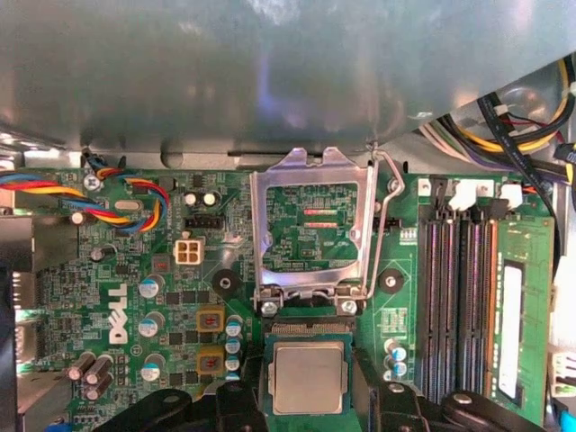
### Estimate how far from the lens the metal case wall at (270, 73) is. I need it in mm. Leave out the unit.
64

### Estimate the distance from the camera to the cpu at (309, 375). I need it in mm. Leave out the unit.
150

### Can you tell how far pixel (540, 290) is from the camera? I need it in mm. Leave out the unit.
134

### Need depth of pixel (145, 150) from the camera. I need it in mm. Leave out the unit.
156

### How far do you reckon the cpu at (309, 375) is from the metal case wall at (270, 73)? I need it in mm. Leave out the unit.
126

### From where this photo was taken, how far away is pixel (31, 99)? I need it in mm. Leave out the unit.
81

### Is the separation between pixel (546, 193) and the camera under 340 millimetres? Write 1 for yes and 0 for no.
1

